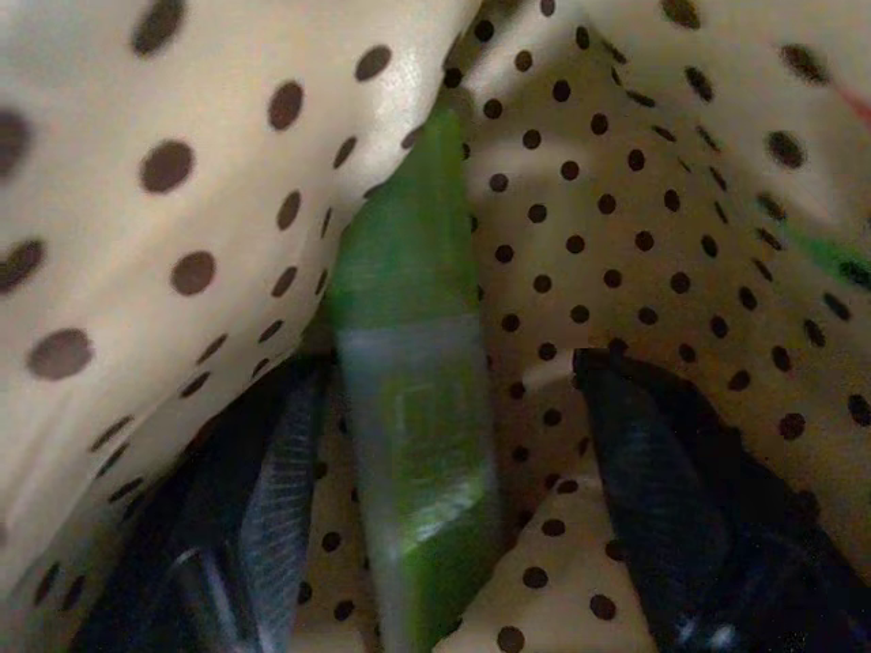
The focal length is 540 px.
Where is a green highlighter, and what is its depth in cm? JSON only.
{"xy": [403, 291], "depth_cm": 8.9}
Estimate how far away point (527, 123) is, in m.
0.098
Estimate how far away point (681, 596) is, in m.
0.068
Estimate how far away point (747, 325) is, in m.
0.090
